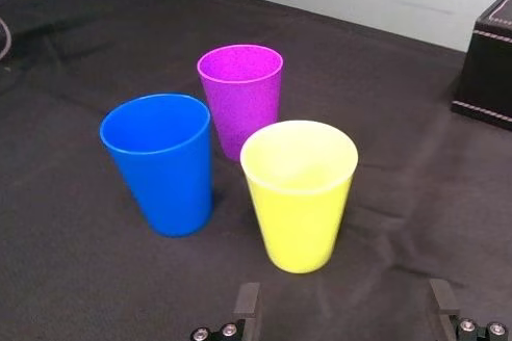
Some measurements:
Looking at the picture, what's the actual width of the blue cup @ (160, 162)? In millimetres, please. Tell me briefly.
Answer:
Close to 55 mm.
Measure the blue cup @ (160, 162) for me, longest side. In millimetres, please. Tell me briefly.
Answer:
94 mm.
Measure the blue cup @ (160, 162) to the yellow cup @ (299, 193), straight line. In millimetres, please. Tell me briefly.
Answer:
They're about 84 mm apart.
